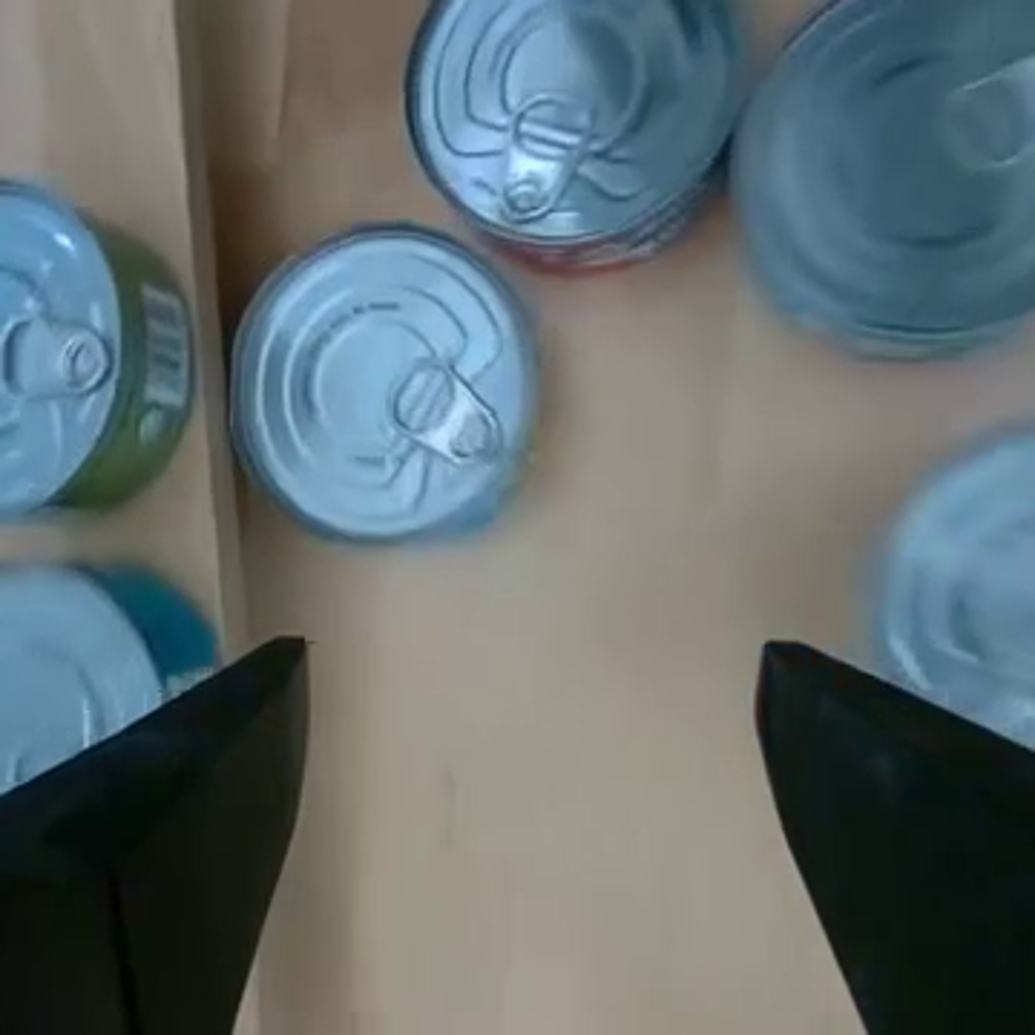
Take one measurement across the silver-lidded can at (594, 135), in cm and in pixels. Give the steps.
Real span ≈ 7.6 cm
Edge pixels: (412, 135), (728, 135)
Apparent span = 728 - 412 = 316 px
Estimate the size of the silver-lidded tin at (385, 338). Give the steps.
Real span ≈ 8.2 cm
Edge pixels: (385, 225), (385, 539)
Apparent span = 539 - 225 = 314 px
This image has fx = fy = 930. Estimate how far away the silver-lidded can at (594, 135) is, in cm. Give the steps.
Depth = focal length * real span / apparent span = 930 * 7.6 / 316 = 22.4 cm
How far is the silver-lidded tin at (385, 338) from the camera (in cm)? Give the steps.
Depth = focal length * real span / apparent span = 930 * 8.2 / 314 = 24.3 cm
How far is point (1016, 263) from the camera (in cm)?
20.2
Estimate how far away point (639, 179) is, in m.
0.219
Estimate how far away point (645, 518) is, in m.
0.255
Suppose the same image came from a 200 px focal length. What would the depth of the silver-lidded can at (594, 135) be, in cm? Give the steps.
Depth = focal length * real span / apparent span = 200 * 7.6 / 316 = 4.8 cm
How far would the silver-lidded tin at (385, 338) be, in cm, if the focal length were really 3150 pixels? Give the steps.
Depth = focal length * real span / apparent span = 3150 * 8.2 / 314 = 82.3 cm
